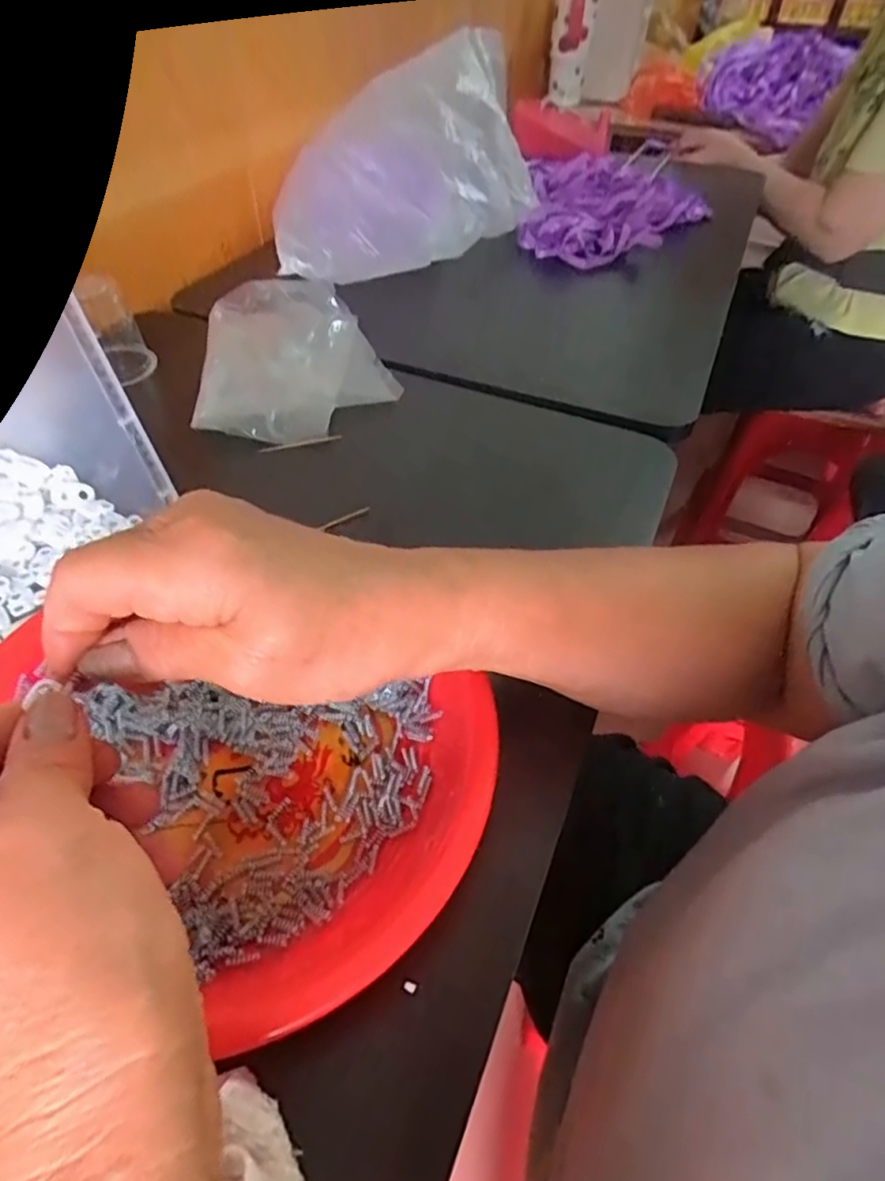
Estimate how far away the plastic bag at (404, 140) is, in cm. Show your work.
Endpoints: (272, 218), (526, 165)
Real size ≈ 25.6 cm
Size in pixels = sqrt((526 - 272)^2 + (218 - 165)^2) = 259 px
Focal length ≈ 630 px
Depth = focal length * real size / size in pixels = 630 * 25.6 / 259 = 62.3 cm
